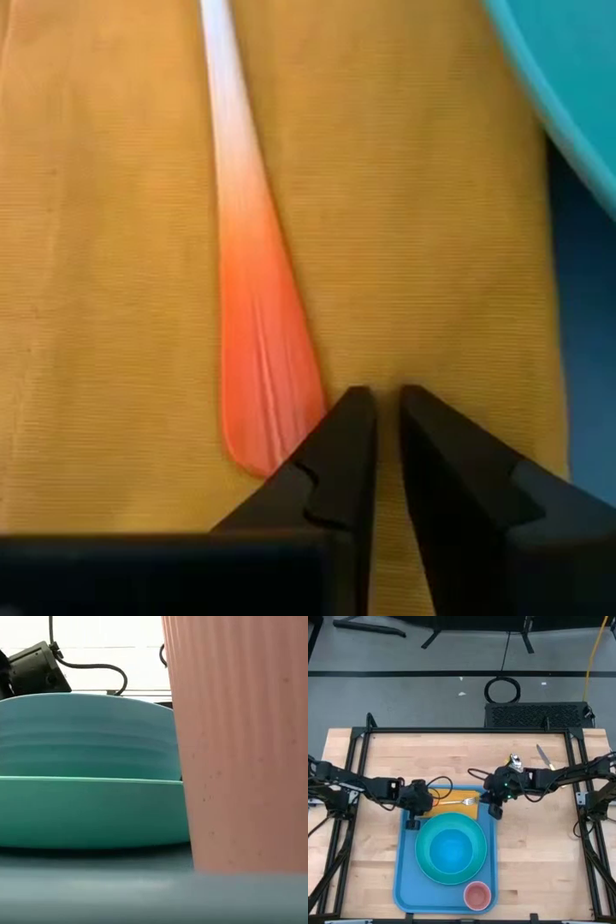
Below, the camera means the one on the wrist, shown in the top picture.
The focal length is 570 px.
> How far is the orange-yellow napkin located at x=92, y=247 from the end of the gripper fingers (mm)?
Approx. 62 millimetres.
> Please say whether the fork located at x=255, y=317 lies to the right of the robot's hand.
No.
